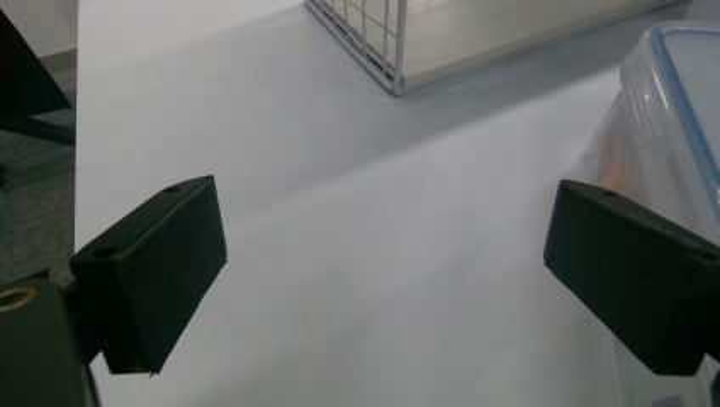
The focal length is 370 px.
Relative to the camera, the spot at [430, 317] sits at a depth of 15.1 cm.
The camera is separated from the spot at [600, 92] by 23.7 cm.
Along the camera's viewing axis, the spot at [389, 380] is 13.7 cm out.
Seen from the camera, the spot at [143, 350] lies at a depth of 6.8 cm.
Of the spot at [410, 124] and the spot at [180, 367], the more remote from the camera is the spot at [410, 124].
